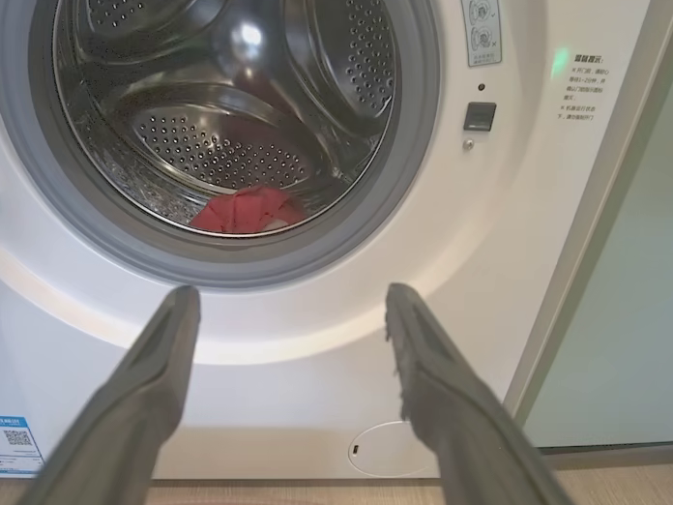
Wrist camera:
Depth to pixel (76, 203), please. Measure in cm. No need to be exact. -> 38 centimeters
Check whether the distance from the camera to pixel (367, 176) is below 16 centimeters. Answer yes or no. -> no
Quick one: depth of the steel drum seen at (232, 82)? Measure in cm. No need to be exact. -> 36 centimeters
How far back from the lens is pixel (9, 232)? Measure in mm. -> 386 millimeters
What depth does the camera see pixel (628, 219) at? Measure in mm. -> 423 millimeters
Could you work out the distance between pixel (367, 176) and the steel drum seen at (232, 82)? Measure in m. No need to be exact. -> 0.13 meters
